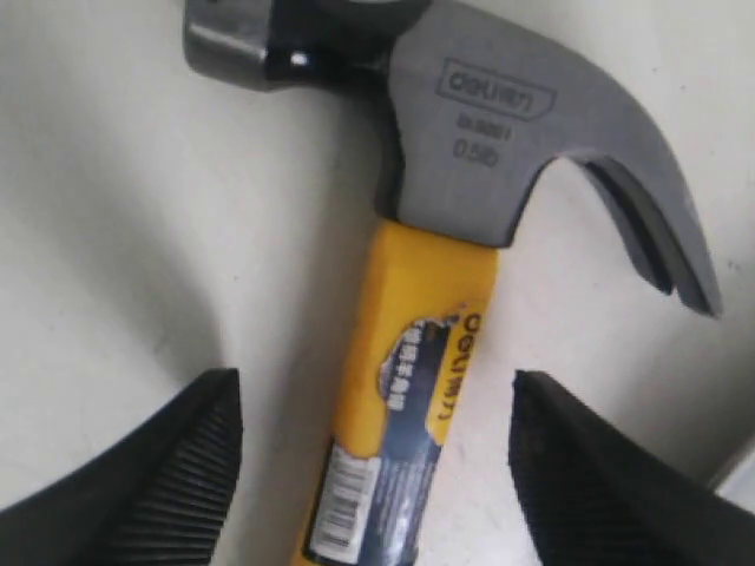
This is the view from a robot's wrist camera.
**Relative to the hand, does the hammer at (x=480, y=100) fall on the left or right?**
right

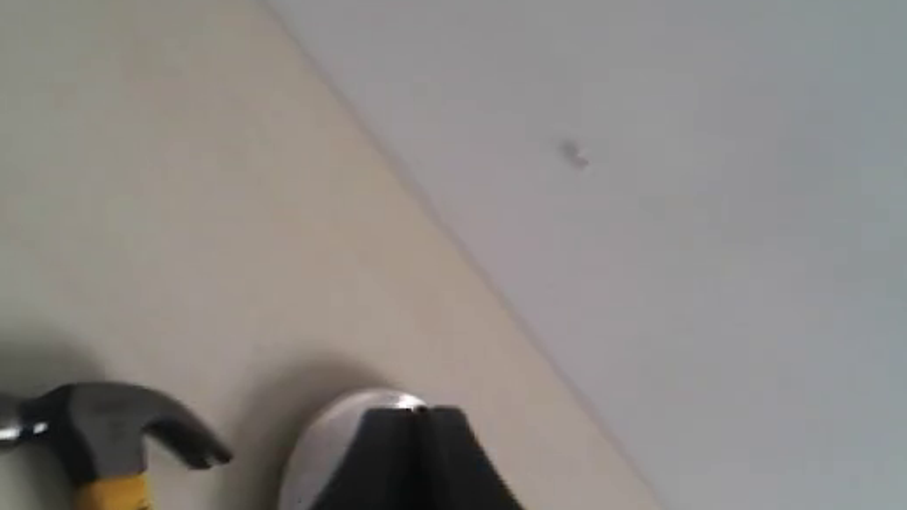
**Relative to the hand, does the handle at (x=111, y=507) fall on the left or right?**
left

